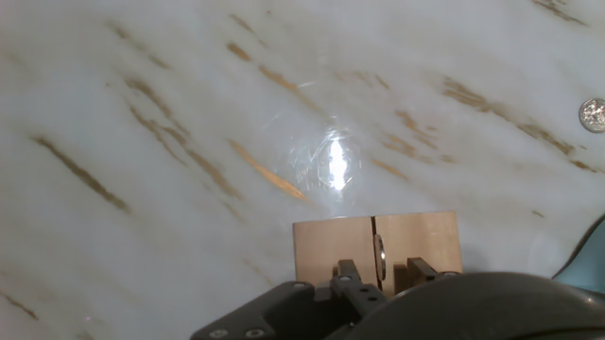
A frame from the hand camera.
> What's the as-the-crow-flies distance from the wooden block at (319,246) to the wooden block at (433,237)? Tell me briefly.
Approximately 6.6 cm.
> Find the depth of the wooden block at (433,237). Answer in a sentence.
It's roughly 24.7 cm from the lens.
